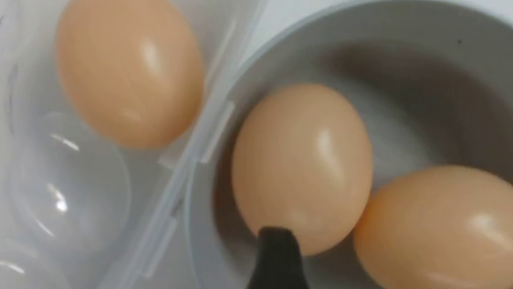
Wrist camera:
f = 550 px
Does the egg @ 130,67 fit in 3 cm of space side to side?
no

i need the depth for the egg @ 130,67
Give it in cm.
17.1 cm

